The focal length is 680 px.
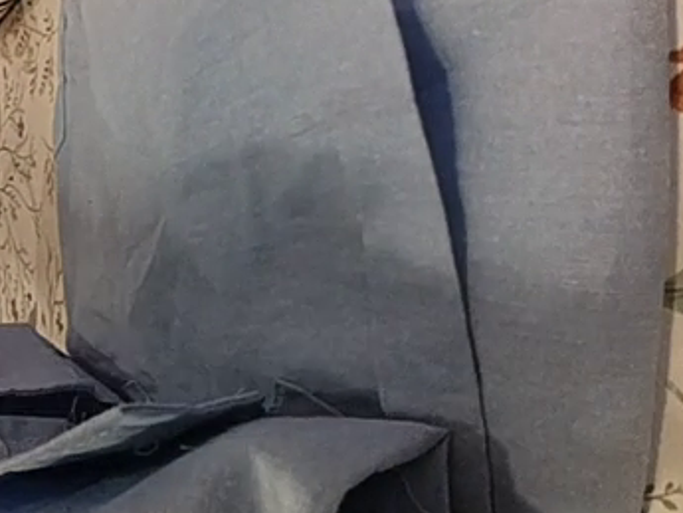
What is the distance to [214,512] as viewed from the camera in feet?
0.364

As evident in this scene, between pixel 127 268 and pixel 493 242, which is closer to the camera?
pixel 493 242

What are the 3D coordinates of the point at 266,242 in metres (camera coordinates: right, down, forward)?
(-0.018, -0.003, 0.163)

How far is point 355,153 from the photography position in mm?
138

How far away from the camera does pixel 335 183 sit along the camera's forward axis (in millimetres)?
143

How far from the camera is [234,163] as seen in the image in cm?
16.8

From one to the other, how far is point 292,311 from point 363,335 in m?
0.023

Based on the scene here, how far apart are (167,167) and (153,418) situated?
87 millimetres

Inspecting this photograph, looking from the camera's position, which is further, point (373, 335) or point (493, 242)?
point (373, 335)

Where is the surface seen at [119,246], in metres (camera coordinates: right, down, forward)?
(-0.078, -0.003, 0.229)

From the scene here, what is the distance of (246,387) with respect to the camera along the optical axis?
6.89 inches

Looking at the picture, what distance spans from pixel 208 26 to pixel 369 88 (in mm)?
64

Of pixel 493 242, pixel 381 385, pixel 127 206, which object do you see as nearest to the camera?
pixel 493 242

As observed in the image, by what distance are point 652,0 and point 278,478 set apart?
3.77 inches

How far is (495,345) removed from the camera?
120 mm

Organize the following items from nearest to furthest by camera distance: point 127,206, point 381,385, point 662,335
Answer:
point 662,335
point 381,385
point 127,206

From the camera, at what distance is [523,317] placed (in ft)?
0.377

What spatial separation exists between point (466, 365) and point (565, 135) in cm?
4.6

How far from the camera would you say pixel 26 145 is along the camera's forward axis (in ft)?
1.186

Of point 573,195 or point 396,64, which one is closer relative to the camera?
point 573,195

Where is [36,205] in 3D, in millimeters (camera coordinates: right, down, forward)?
(-171, -28, 353)

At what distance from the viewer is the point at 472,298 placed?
0.122 m

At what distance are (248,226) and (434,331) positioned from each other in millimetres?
60
